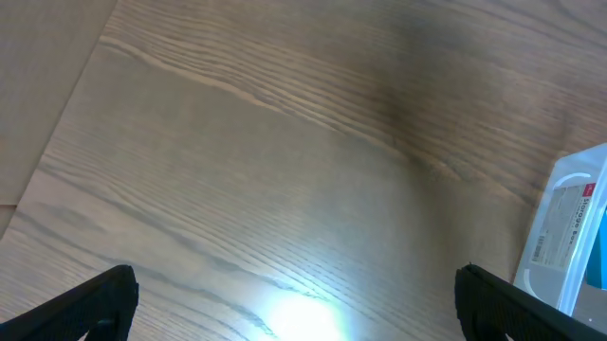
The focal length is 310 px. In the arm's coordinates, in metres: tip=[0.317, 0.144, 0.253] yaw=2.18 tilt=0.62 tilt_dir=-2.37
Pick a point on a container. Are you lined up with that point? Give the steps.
Container: at (570, 212)
Going straight down, the gripper lands at: (330, 235)
Gap right in the picture ≈ 0.229 m
Gap up in the picture ≈ 0.027 m
Picture right, in the arm's axes = (cos(yaw), sin(yaw)) = (cos(2.18), sin(2.18)) = (-0.572, 0.820)
Picture up, in the arm's axes = (-sin(yaw), cos(yaw)) = (-0.820, -0.572)
Move = gap right * picture right + gap up * picture up = 0.229 * (-0.572, 0.820) + 0.027 * (-0.820, -0.572) = (-0.153, 0.172) m
Goal = tip + move = (0.317, 0.144) + (-0.153, 0.172) = (0.164, 0.316) m
Distance to move = sqrt((-0.153)^2 + 0.172^2) = 0.230 m
Lined up (within 0.02 m)? 0.230 >= 0.02, so no
